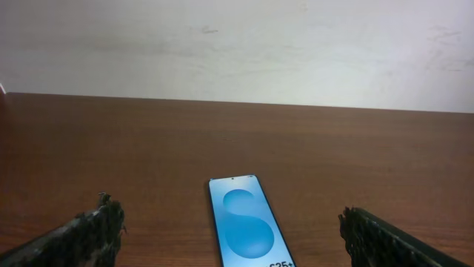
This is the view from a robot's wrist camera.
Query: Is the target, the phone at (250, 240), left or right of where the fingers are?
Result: right
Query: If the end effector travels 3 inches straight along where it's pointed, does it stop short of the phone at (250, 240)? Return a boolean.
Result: true
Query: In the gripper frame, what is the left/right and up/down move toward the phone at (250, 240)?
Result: right by 0.6 inches, then down by 6.1 inches
